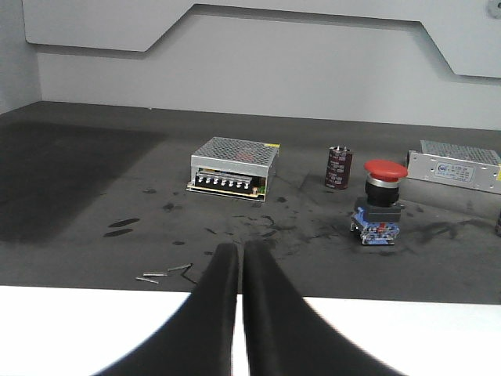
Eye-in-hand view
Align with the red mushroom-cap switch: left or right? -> That's right.
